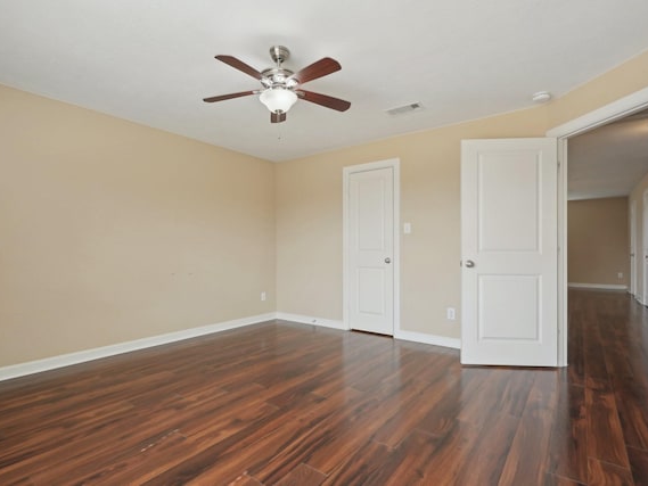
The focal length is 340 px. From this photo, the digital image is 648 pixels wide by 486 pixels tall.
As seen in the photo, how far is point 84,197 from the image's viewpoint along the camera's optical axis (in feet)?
10.4

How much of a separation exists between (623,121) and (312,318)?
13.8 ft

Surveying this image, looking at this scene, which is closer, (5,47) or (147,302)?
(5,47)

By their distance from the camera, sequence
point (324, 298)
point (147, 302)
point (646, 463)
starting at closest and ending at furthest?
point (646, 463), point (147, 302), point (324, 298)

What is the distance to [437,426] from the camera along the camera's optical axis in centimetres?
207

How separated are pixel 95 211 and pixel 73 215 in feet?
0.61

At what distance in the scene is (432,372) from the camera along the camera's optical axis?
117 inches

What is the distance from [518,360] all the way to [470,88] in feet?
7.91

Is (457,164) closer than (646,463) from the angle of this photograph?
No

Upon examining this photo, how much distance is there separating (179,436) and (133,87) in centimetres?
263

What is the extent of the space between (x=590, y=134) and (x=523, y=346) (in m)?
2.81

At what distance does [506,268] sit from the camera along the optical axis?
319cm

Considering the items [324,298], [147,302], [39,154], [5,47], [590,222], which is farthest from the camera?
[590,222]

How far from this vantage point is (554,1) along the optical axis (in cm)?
187

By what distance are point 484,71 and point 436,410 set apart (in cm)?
244

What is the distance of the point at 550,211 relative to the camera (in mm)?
3083

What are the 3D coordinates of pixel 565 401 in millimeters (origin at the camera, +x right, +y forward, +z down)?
(1671, 2435, 1098)

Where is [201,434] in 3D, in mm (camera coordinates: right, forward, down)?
(-711, 1961, 1102)

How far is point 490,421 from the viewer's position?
2.14m

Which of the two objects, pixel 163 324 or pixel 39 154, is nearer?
pixel 39 154

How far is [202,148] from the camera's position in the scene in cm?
422

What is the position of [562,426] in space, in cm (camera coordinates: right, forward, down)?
(141, 209, 109)

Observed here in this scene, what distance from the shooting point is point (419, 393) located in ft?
8.33
